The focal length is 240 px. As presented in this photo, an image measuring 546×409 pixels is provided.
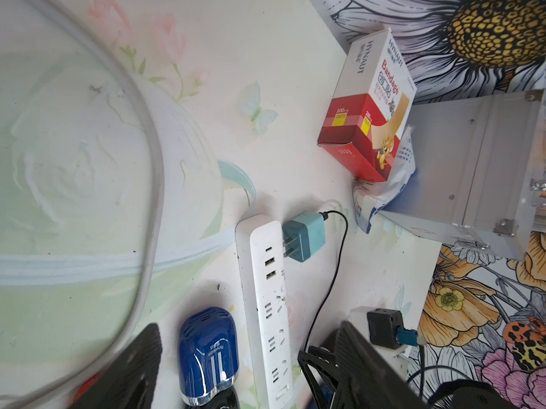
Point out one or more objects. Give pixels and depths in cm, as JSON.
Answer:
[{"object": "metal case", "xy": [474, 172], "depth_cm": 31.3}, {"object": "blue shaver", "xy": [209, 351], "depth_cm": 20.2}, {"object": "power strip", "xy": [265, 292], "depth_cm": 24.4}, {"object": "teal charger", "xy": [304, 236], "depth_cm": 27.0}, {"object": "bandage box", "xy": [365, 115], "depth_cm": 27.3}]

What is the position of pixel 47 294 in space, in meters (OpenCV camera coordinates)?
(-0.147, 0.056, 0.145)

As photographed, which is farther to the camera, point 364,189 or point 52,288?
point 364,189

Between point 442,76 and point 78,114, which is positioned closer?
point 78,114

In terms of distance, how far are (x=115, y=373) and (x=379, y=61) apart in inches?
12.84

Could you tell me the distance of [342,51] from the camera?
300mm

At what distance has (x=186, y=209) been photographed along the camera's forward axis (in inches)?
7.85

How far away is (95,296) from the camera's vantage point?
164 mm

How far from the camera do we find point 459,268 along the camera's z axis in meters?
0.711

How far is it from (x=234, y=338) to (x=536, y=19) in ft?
1.289

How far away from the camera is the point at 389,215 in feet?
1.328

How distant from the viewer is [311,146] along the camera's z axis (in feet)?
0.956

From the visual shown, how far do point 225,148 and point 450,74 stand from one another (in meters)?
0.313

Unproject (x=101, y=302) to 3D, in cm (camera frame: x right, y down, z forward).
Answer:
(-12.6, 6.7, 16.7)

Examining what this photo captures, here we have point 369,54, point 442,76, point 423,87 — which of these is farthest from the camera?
point 423,87

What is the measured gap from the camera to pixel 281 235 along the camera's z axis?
245mm

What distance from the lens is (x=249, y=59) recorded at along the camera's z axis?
21.8 cm

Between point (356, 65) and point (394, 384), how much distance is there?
0.999 feet
